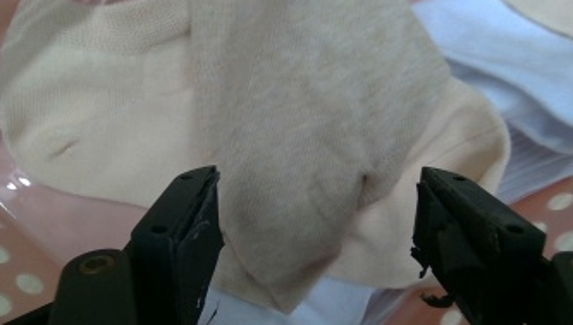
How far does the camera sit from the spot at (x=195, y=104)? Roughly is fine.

roughly 14 centimeters

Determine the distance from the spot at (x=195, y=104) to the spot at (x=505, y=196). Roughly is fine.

roughly 13 centimeters

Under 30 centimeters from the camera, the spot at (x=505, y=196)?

yes

